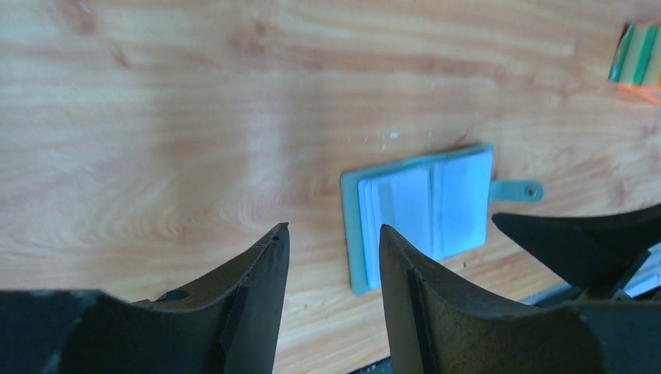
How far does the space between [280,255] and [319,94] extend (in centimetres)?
14.4

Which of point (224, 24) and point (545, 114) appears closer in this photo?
point (224, 24)

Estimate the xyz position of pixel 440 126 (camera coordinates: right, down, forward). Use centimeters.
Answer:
(9.0, -5.5, 29.0)

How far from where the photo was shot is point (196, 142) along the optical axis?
0.201 metres

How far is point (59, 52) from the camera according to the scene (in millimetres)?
162

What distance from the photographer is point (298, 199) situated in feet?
0.791

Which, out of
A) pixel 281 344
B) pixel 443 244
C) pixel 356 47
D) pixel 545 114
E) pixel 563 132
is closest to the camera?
pixel 356 47

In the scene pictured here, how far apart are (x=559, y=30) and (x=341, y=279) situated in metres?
0.330

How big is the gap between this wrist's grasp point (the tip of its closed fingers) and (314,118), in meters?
0.108

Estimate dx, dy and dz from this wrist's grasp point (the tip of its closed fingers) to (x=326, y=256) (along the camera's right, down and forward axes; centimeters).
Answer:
(-0.6, 3.4, 11.4)

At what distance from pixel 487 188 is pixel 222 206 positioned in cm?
23.5

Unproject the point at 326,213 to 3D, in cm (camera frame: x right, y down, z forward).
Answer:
(-0.8, 1.8, 25.5)

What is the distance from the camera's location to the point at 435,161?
28.4cm

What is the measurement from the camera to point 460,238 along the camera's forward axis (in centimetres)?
31.7

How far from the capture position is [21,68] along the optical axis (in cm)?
15.7

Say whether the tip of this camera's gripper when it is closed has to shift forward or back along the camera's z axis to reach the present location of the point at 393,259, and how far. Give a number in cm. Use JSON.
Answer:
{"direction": "back", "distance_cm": 3.7}

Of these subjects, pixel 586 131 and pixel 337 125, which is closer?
pixel 337 125

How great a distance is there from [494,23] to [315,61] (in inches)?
7.07

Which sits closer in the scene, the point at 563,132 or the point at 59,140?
the point at 59,140

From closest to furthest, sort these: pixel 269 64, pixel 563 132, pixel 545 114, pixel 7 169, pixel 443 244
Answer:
1. pixel 7 169
2. pixel 269 64
3. pixel 443 244
4. pixel 545 114
5. pixel 563 132

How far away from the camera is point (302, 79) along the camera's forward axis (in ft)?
0.732

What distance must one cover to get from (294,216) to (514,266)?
291 mm

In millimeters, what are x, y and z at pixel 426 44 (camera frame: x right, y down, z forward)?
(71, -116, 264)

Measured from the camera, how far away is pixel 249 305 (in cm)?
7.8

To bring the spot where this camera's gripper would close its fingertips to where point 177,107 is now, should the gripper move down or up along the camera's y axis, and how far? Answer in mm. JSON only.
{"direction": "up", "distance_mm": 65}

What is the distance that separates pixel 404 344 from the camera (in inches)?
3.70

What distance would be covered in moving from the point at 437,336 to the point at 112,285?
0.202 m
